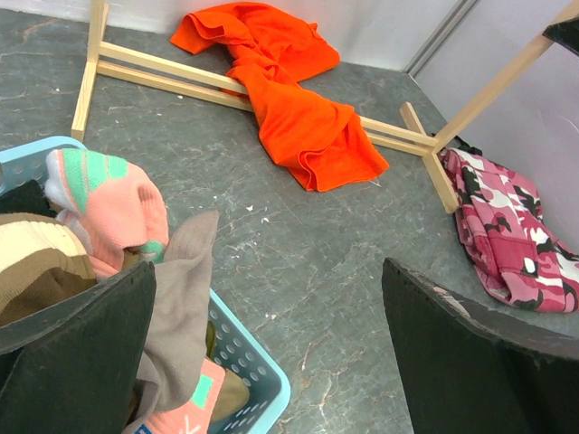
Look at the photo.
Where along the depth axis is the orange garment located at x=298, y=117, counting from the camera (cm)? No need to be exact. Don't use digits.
Fifty-eight centimetres
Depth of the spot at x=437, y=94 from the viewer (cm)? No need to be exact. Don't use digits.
Ninety-eight centimetres
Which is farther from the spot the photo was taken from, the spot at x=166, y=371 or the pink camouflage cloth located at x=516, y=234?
The pink camouflage cloth located at x=516, y=234
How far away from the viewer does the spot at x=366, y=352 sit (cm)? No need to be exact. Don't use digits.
Forty-five centimetres
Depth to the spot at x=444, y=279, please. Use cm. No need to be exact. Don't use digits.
Fifty-nine centimetres
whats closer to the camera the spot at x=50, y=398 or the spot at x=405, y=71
The spot at x=50, y=398
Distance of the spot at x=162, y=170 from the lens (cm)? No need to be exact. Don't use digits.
Forty-seven centimetres
